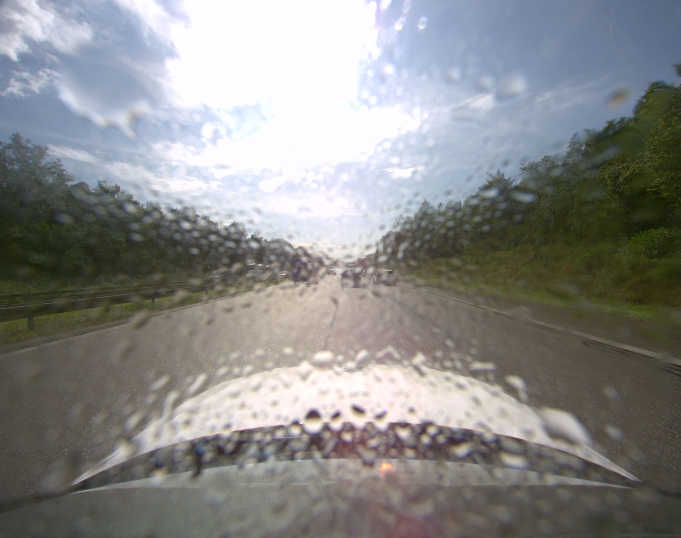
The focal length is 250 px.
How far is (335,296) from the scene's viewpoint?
1420 cm

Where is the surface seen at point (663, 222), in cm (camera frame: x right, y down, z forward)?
(1634, -229, 1308)

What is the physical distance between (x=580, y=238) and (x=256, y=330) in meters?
23.3

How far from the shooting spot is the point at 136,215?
44234 millimetres

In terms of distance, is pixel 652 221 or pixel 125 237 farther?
pixel 125 237

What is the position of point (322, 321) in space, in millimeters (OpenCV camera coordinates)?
(-650, 1539, 7329)

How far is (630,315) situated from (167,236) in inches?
2742

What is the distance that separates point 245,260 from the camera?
7582 cm

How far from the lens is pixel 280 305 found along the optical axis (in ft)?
35.0

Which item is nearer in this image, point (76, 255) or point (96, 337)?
point (96, 337)

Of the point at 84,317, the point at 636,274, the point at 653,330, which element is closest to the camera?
the point at 653,330

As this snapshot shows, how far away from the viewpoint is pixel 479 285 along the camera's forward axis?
69.7 ft

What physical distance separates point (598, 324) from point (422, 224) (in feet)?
166

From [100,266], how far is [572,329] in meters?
49.2

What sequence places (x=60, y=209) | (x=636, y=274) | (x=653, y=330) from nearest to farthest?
(x=653, y=330) < (x=636, y=274) < (x=60, y=209)

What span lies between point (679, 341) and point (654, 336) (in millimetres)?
372

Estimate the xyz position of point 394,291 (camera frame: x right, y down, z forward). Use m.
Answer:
(3.26, 1.55, 16.91)

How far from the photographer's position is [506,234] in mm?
27589

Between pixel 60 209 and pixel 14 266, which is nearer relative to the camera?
pixel 14 266

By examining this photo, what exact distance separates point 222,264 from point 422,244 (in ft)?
176

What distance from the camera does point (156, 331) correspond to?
6.42 m

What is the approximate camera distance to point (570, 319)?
7269 millimetres

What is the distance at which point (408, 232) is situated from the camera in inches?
2709
